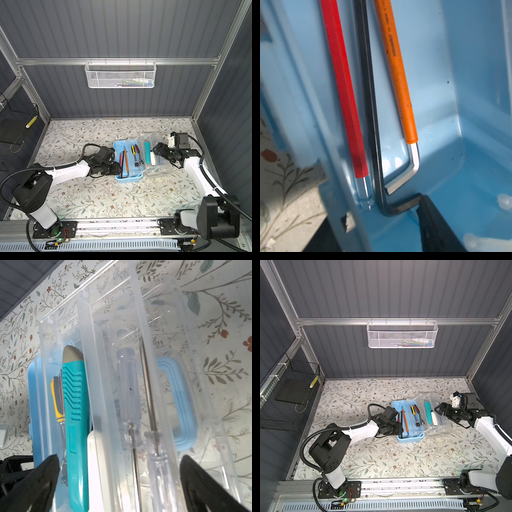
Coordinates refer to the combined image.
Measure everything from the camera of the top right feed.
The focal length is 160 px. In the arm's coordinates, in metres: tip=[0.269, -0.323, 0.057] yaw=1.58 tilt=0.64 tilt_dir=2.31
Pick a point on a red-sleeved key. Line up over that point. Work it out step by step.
Red-sleeved key: pixel (342, 79)
Going straight down, the gripper lands at: (358, 180)
Gap right in the image ≈ -0.013 m
Gap up in the image ≈ 0.070 m
Image right, in the arm's axes = (cos(yaw), sin(yaw)) = (cos(1.58), sin(1.58)) = (-0.009, 1.000)
Image up, in the arm's axes = (-sin(yaw), cos(yaw)) = (-1.000, -0.009)
Move = gap right · image right + gap up · image up = -0.013 · (-0.009, 1.000) + 0.070 · (-1.000, -0.009) = (-0.070, -0.014) m
Target = tip + move = (0.269, -0.323) + (-0.070, -0.014) = (0.199, -0.337) m
Length of the move = √((-0.070)² + (-0.014)²) = 0.071 m
Lined up already (within 0.02 m)? 0.071 ≥ 0.02, so no
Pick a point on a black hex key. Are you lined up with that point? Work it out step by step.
Black hex key: pixel (368, 92)
Going straight down, the gripper lands at: (358, 180)
Gap right in the image ≈ 0.006 m
Gap up in the image ≈ 0.062 m
Image right, in the arm's axes = (cos(yaw), sin(yaw)) = (cos(1.58), sin(1.58)) = (-0.009, 1.000)
Image up, in the arm's axes = (-sin(yaw), cos(yaw)) = (-1.000, -0.009)
Move = gap right · image right + gap up · image up = 0.006 · (-0.009, 1.000) + 0.062 · (-1.000, -0.009) = (-0.062, 0.005) m
Target = tip + move = (0.269, -0.323) + (-0.062, 0.005) = (0.207, -0.318) m
Length of the move = √((-0.062)² + 0.005²) = 0.062 m
Lined up (within 0.02 m)? 0.062 ≥ 0.02, so no
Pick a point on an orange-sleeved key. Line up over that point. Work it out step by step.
Orange-sleeved key: pixel (392, 54)
Going straight down, the gripper lands at: (358, 180)
Gap right in the image ≈ 0.022 m
Gap up in the image ≈ 0.089 m
Image right, in the arm's axes = (cos(yaw), sin(yaw)) = (cos(1.58), sin(1.58)) = (-0.009, 1.000)
Image up, in the arm's axes = (-sin(yaw), cos(yaw)) = (-1.000, -0.009)
Move = gap right · image right + gap up · image up = 0.022 · (-0.009, 1.000) + 0.089 · (-1.000, -0.009) = (-0.089, 0.021) m
Target = tip + move = (0.269, -0.323) + (-0.089, 0.021) = (0.180, -0.302) m
Length of the move = √((-0.089)² + 0.021²) = 0.091 m
Lined up already (within 0.02 m)? 0.091 ≥ 0.02, so no
